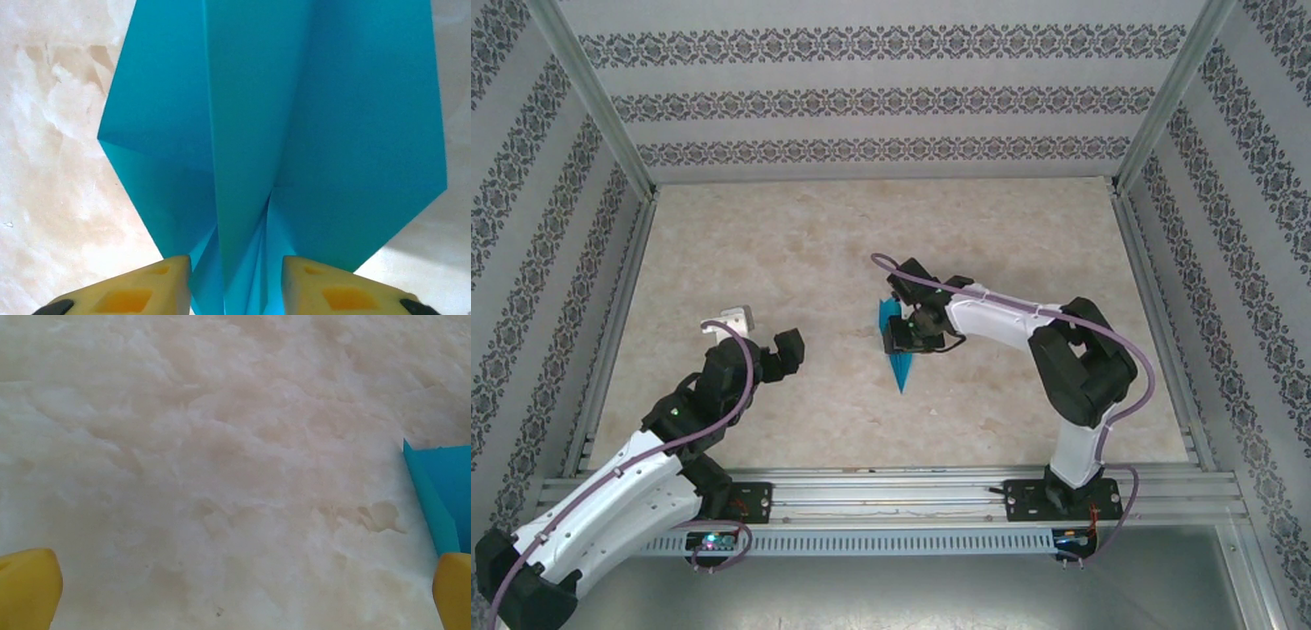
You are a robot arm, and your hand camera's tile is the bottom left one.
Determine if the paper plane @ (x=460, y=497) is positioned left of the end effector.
no
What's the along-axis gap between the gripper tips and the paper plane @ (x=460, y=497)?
Approximately 0.208 m.
